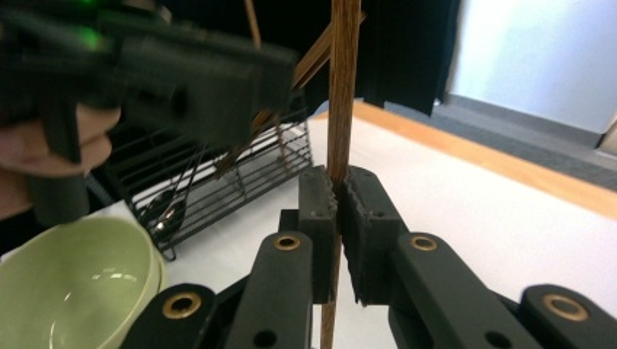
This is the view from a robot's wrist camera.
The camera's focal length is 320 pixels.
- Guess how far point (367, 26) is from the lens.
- Along the camera's viewing axis, point (367, 26) is 137.8 centimetres out.
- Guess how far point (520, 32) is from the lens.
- Along the camera's viewing axis, point (520, 32) is 144.2 centimetres out.
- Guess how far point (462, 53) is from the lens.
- Along the camera's viewing axis, point (462, 53) is 170.4 centimetres out.
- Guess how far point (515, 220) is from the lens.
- Along the camera's viewing axis, point (515, 220) is 33.1 centimetres out.
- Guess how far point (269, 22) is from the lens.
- Along the camera's viewing axis, point (269, 22) is 119.5 centimetres out.
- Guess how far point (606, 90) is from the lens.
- Along the camera's viewing axis, point (606, 90) is 130.8 centimetres out.
